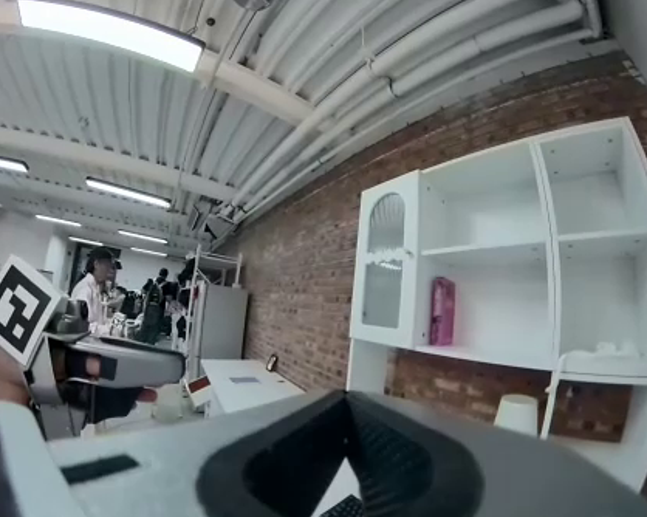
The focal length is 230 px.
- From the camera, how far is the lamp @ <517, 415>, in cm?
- 43.6 cm, roughly.
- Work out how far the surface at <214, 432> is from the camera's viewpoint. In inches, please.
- The depth is 2.5 in.
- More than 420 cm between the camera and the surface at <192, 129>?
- Nope
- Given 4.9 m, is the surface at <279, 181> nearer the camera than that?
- Yep
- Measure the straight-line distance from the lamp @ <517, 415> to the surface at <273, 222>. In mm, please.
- Around 2675 mm, point to point.
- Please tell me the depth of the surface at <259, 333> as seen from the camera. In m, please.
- Close to 2.358 m.
